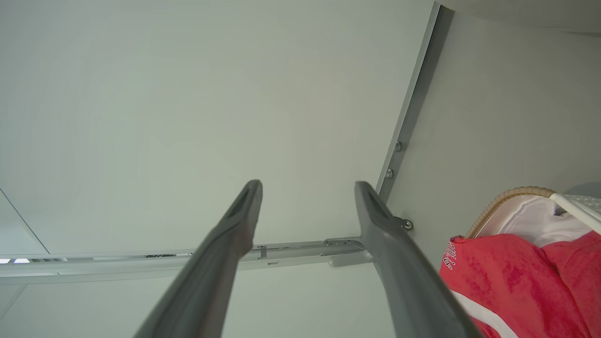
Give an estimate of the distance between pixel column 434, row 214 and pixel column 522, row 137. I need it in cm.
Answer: Approx. 30.4 cm.
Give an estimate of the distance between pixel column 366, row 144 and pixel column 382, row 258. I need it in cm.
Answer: Approx. 67.3 cm.
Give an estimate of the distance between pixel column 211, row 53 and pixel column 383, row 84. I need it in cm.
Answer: Approx. 44.3 cm.
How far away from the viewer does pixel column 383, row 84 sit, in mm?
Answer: Approx. 620 mm.
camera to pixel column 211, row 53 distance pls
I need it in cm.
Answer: Approx. 52.4 cm.
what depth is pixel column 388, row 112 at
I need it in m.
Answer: Approx. 0.667 m.
